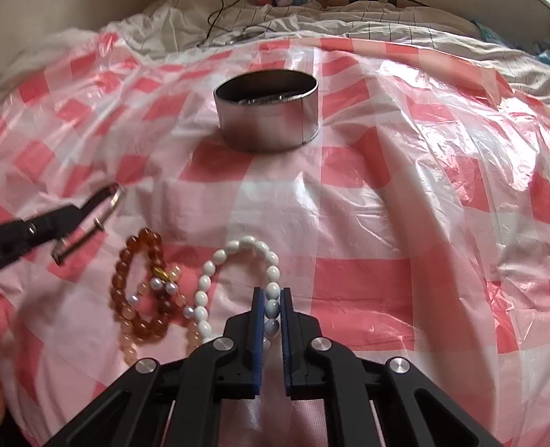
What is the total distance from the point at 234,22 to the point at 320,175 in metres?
0.729

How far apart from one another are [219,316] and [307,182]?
107 millimetres

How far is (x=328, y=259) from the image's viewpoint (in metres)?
0.141

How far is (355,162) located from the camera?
18.6 centimetres

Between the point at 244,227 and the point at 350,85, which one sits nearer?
the point at 244,227

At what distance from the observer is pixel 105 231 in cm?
18.4

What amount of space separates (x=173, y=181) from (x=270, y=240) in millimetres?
100

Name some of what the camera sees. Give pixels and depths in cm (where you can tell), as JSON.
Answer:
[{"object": "amber bead bracelet", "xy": [137, 283]}, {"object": "red-and-white checked plastic sheet", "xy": [413, 215], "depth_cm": 13.0}, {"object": "metal tin", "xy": [266, 115], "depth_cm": 18.7}]

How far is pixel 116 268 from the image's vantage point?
0.153 m

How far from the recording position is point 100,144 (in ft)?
0.881

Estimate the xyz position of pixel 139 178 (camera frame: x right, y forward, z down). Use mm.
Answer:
(-133, 217, -46)

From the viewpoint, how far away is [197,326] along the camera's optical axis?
0.411 ft

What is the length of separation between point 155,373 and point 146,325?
7.8 cm

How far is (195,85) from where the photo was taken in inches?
11.60

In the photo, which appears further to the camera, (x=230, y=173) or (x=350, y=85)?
(x=350, y=85)

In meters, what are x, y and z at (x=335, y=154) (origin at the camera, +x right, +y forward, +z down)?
(0.049, 0.197, -0.058)

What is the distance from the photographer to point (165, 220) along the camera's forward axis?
176 mm

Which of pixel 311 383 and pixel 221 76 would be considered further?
pixel 221 76
